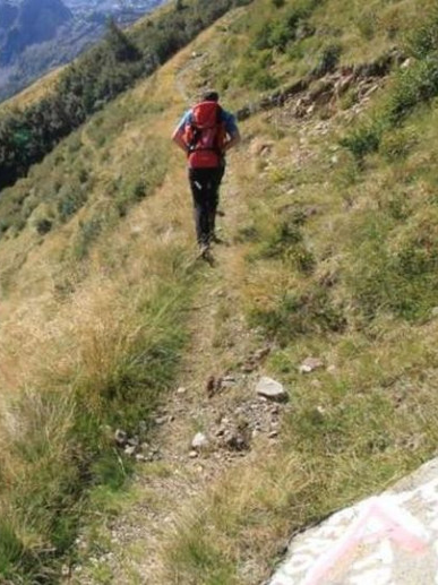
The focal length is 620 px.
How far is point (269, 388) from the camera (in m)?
5.508
